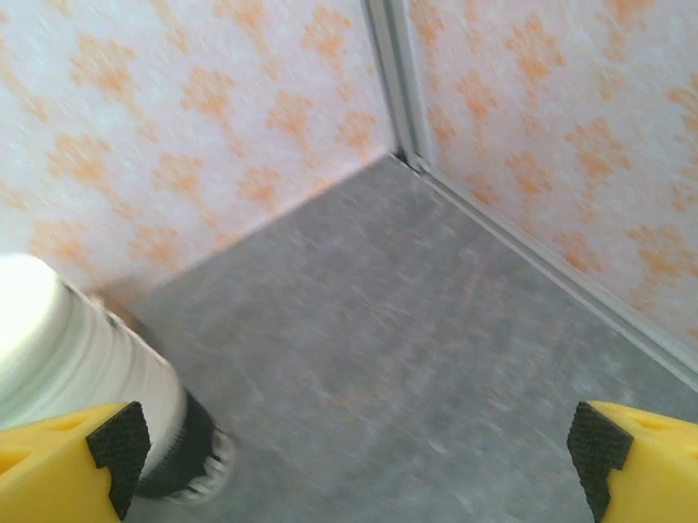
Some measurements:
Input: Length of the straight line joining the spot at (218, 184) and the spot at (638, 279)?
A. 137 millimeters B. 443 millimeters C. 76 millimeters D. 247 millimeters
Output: B.
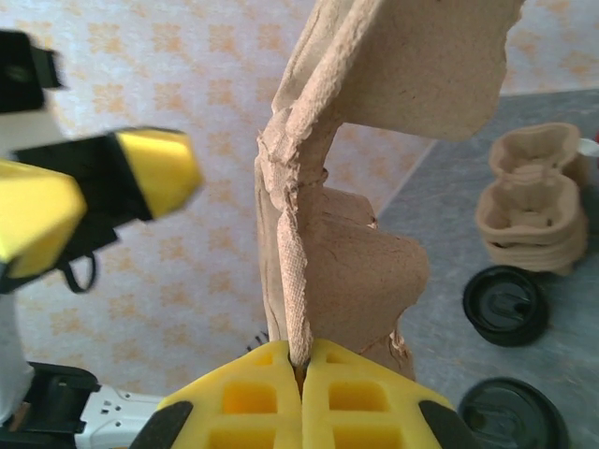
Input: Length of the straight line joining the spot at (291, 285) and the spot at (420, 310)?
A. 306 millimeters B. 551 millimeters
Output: B.
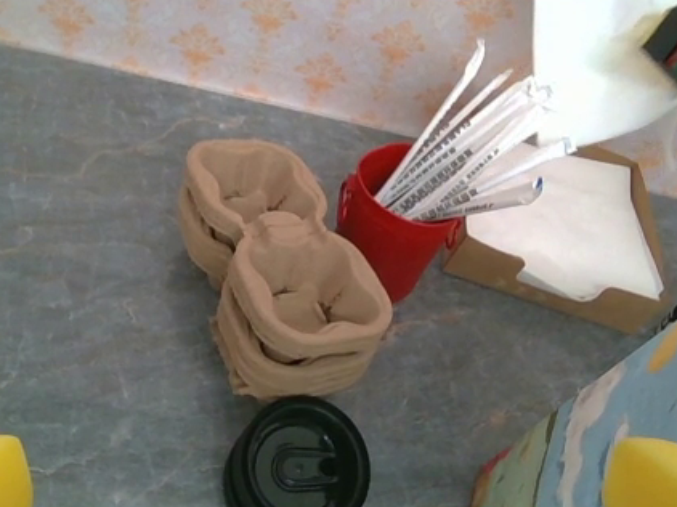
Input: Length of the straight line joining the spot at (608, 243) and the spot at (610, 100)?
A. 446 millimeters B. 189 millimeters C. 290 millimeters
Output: B.
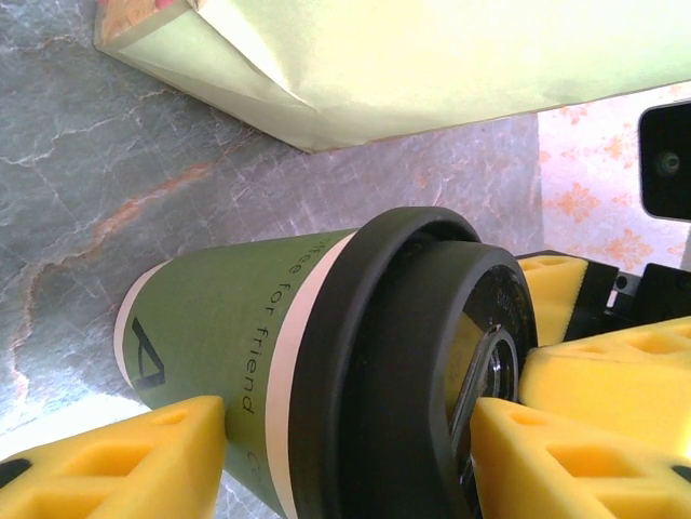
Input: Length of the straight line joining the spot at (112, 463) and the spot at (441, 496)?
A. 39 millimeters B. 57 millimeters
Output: B.
